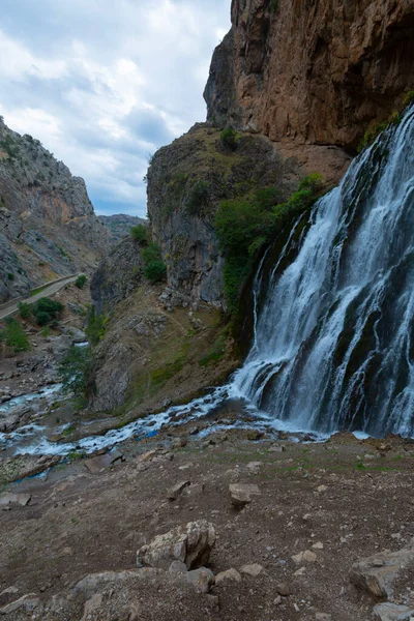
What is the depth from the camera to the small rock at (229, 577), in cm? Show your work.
Edges: (215, 578), (240, 574)
Physical size across the view ≈ 31.2 cm
Size in the image = √((240 − 215)² + (578 − 574)²) = 25 px
Focal length ≈ 360 px
Depth = focal length × physical size ÷ size in the image = 360 × 31.2 ÷ 25 = 449.3 cm
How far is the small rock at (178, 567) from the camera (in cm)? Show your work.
Edges: (168, 568), (187, 568)
Physical size across the view ≈ 22.1 cm
Size in the image = 187 − 168 = 19 px
Depth = focal length × physical size ÷ size in the image = 360 × 22.1 ÷ 19 = 418.7 cm
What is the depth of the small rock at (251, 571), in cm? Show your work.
Edges: (239, 569), (263, 569)
Physical size across the view ≈ 29.5 cm
Size in the image = 263 − 239 = 24 px
Depth = focal length × physical size ÷ size in the image = 360 × 29.5 ÷ 24 = 442.5 cm
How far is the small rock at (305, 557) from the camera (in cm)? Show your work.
Edges: (291, 559), (316, 555)
Physical size across the view ≈ 32.7 cm
Size in the image = √((316 − 291)² + (559 − 555)²) = 25 px
Depth = focal length × physical size ÷ size in the image = 360 × 32.7 ÷ 25 = 470.9 cm
